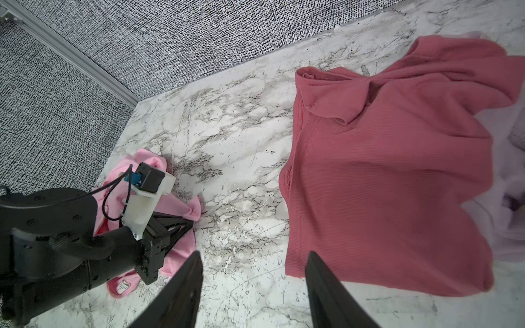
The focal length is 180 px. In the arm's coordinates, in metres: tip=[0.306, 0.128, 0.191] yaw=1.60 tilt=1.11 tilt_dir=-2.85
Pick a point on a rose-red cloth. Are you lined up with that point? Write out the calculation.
Rose-red cloth: pixel (383, 170)
Spot straight below the gripper: (319, 276)
Offset right in the picture ~ 0.092 m
Offset up in the picture ~ 0.079 m
Picture right, in the arm's axes = (cos(yaw), sin(yaw)) = (cos(1.60), sin(1.60)) = (-0.029, 1.000)
Picture up, in the arm's axes = (-sin(yaw), cos(yaw)) = (-1.000, -0.029)
Move = offset right * picture right + offset up * picture up = 0.092 * (-0.029, 1.000) + 0.079 * (-1.000, -0.029) = (-0.082, 0.090) m
Target = tip + move = (0.306, 0.128) + (-0.082, 0.090) = (0.224, 0.218) m
Length of the move = sqrt((-0.082)**2 + 0.090**2) = 0.122 m
Lined up (within 0.02 m)? 0.122 >= 0.02, so no
